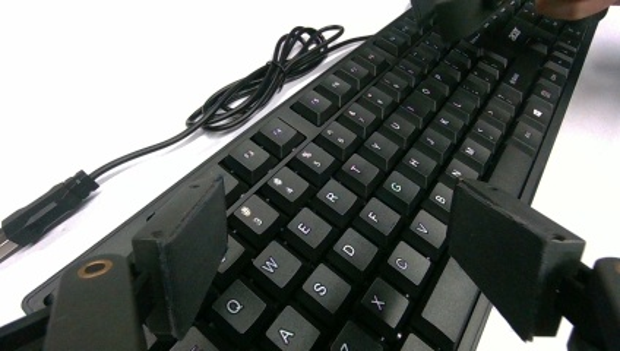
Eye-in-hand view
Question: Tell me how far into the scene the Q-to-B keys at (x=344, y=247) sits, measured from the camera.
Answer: 122 mm.

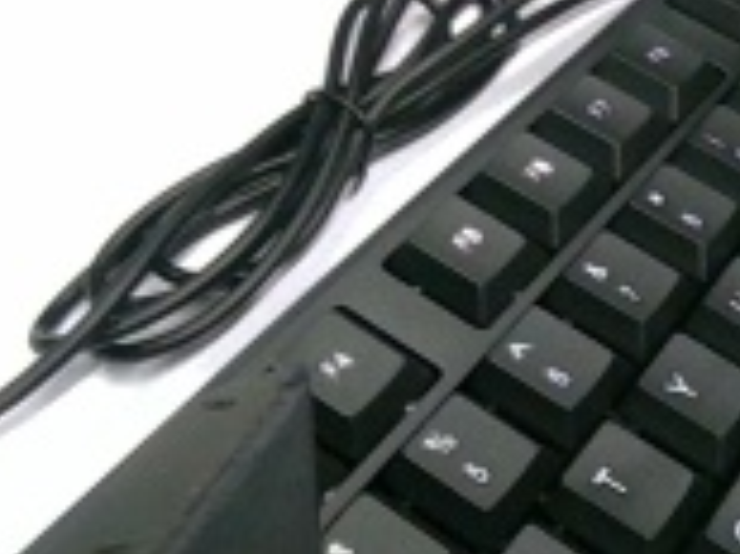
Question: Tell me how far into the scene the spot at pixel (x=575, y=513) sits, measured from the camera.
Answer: 131 mm.

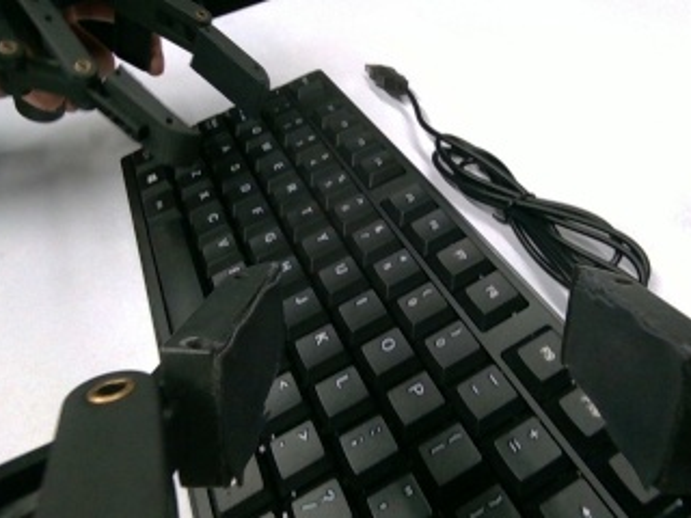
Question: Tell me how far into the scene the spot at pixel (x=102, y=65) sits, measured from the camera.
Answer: 235 mm.

